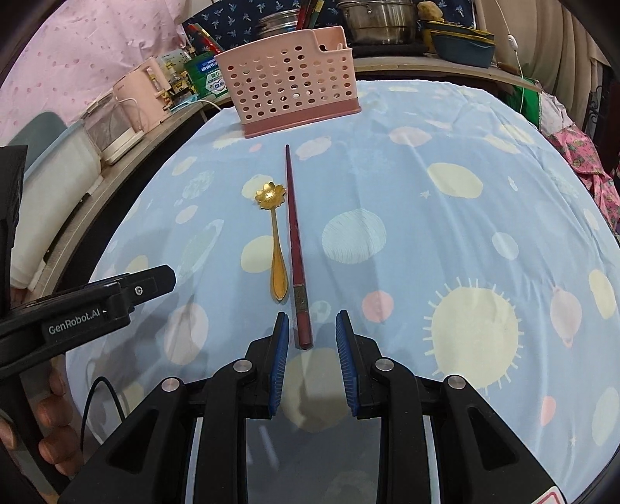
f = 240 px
Pixel <238, 234> sits 7.8 inches from the camera.
Pixel <415, 335> lies at roughly 4.7 inches from the camera.
Pixel <354, 384> has a depth from the camera of 2.8 inches.
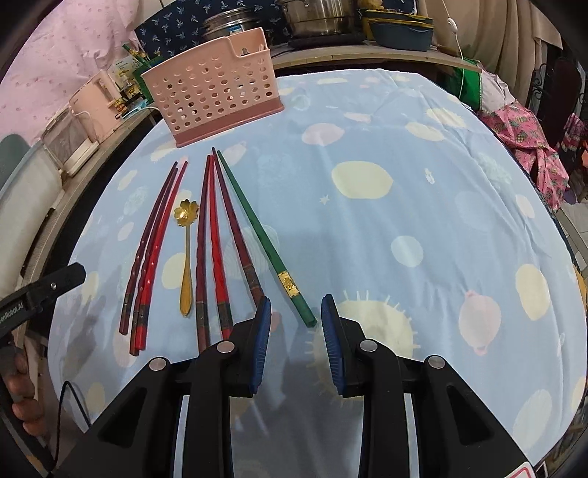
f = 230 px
Pixel <441, 224> sits 5.8 inches from the camera.
Pixel <471, 211> lies at roughly 5.8 inches from the camera.
Pixel <341, 285> has a depth from the camera of 5.6 inches.
